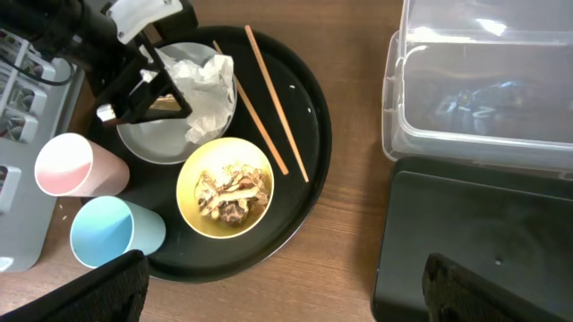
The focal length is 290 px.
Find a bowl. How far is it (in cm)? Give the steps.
Location: (226, 151)
Endpoints: (225, 138), (225, 238)
Span in pixels = 238 - 138 = 100 px
Real span ≈ 11.9 cm
Distance from the camera = focal length × real span / span in pixels = 290 × 11.9 / 100 = 34.5 cm
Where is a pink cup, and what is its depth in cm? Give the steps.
Location: (78, 171)
Endpoints: (82, 137), (82, 196)
Span in pixels = 196 - 137 = 59 px
Real span ≈ 7.1 cm
Distance from the camera = focal length × real span / span in pixels = 290 × 7.1 / 59 = 34.9 cm
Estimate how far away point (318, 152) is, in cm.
37.9
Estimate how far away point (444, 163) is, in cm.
33.6
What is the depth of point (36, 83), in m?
0.396
